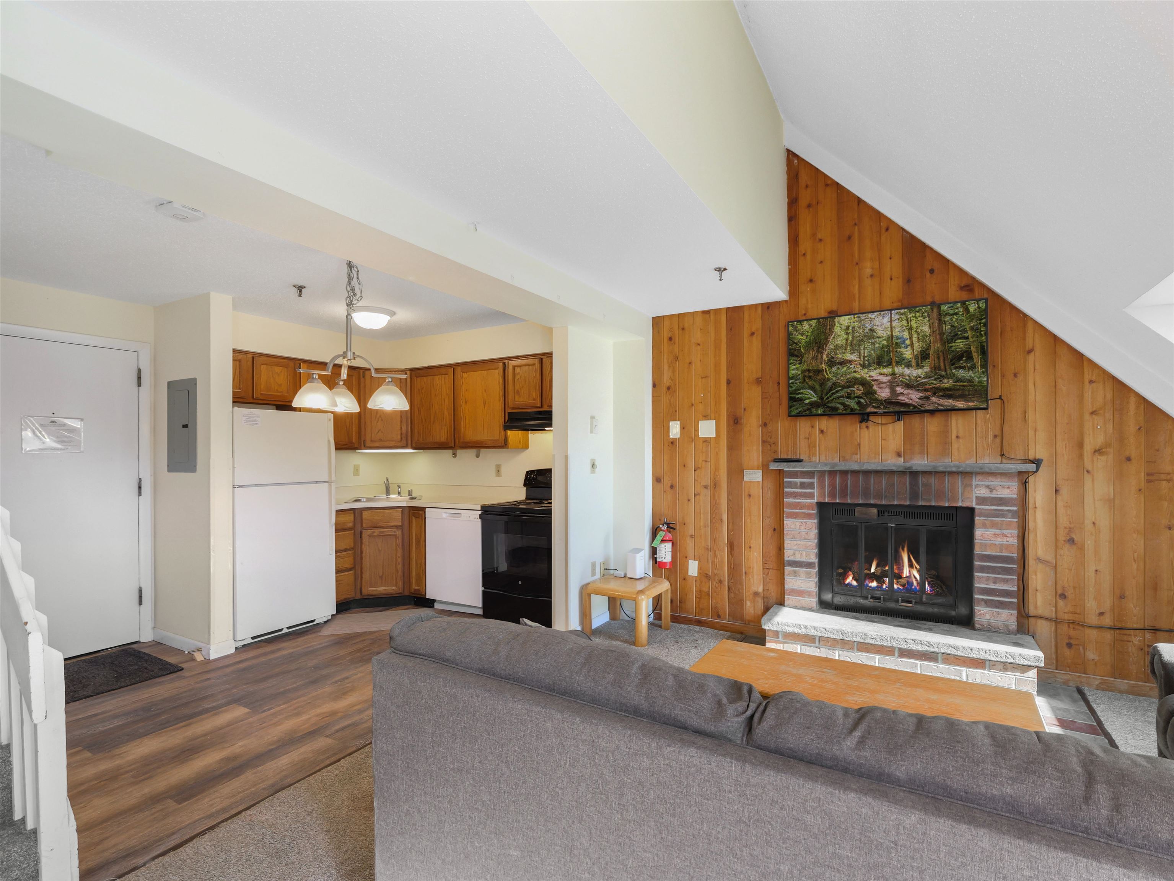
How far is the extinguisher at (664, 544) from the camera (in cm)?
419.1
